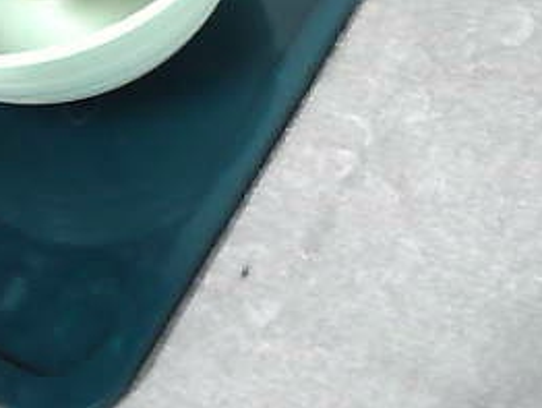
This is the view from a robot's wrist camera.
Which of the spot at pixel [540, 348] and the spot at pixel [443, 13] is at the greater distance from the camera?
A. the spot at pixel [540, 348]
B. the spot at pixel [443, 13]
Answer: B.
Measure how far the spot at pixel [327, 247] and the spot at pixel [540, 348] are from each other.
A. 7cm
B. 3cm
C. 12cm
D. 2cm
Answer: A.
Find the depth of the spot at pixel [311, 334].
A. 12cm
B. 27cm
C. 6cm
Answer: B.
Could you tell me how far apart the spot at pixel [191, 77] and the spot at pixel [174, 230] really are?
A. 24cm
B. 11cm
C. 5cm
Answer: C.
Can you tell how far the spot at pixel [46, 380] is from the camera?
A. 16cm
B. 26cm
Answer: B.
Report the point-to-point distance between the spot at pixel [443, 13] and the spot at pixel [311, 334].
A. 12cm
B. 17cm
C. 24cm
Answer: A.
